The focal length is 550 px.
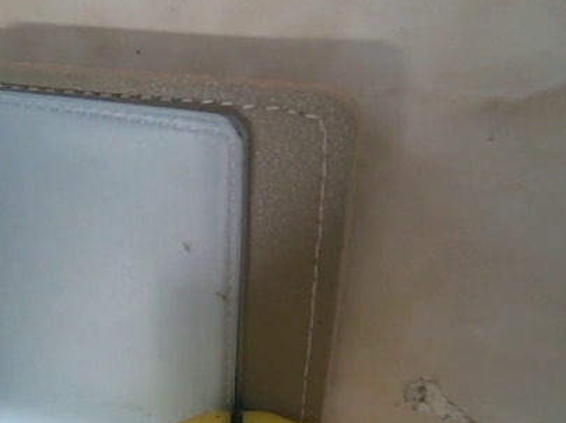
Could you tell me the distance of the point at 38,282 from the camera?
0.089 m

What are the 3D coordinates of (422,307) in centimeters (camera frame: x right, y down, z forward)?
(2.0, 1.4, 8.1)

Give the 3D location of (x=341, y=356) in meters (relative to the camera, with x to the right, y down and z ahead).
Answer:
(0.009, 0.023, 0.087)

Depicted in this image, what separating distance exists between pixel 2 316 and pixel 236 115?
5.6 centimetres

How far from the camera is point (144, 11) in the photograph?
81mm

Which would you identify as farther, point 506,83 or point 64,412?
point 64,412

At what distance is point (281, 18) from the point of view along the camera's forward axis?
76mm

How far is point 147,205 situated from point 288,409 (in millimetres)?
40

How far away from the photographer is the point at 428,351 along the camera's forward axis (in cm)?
8.3

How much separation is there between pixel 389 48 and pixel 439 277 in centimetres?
3.2

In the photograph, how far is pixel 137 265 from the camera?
3.31 inches

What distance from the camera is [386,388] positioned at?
3.40 inches

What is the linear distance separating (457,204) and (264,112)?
0.029 metres

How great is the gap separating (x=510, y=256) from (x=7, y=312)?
8.1cm

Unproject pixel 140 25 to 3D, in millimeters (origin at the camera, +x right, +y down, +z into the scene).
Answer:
(-21, -28, 81)

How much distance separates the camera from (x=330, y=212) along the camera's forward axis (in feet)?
0.260

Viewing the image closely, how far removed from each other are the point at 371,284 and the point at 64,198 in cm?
4.9

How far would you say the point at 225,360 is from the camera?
85 mm

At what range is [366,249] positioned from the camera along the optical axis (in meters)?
0.081
